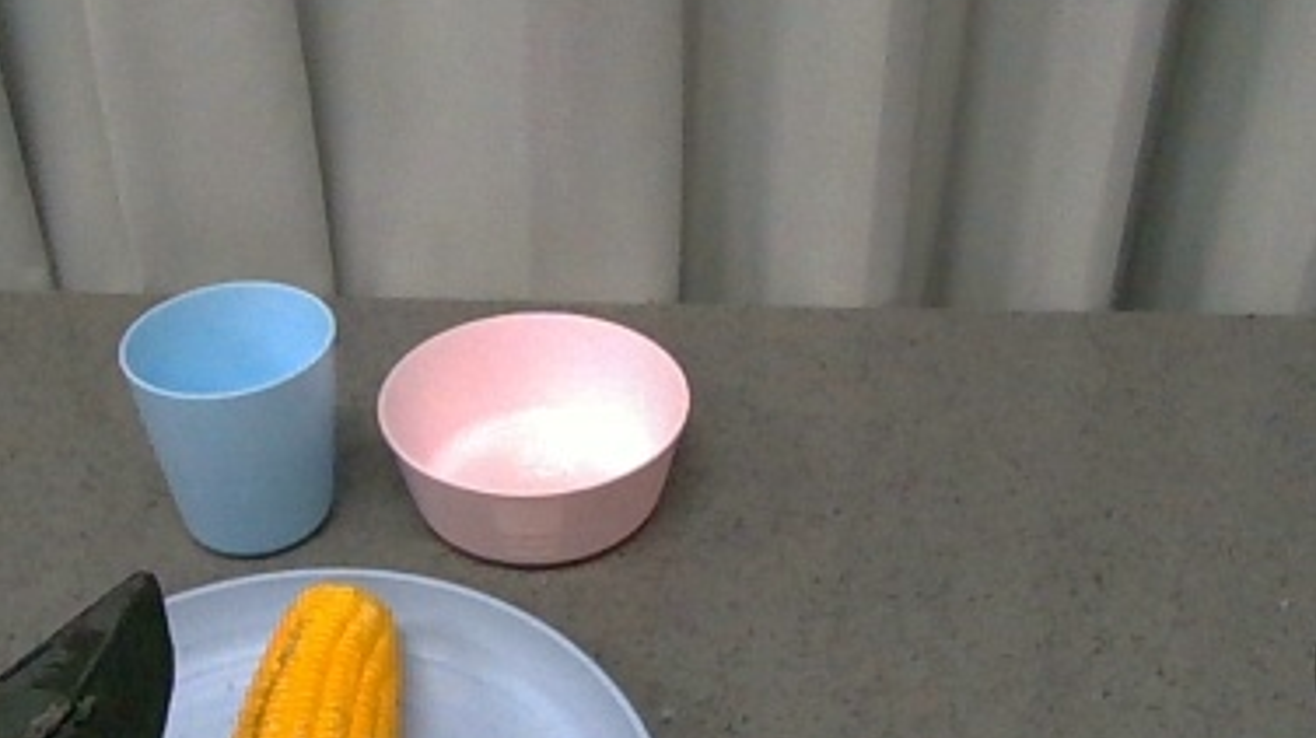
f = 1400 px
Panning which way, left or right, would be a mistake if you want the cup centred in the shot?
right
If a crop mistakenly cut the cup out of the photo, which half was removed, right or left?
left
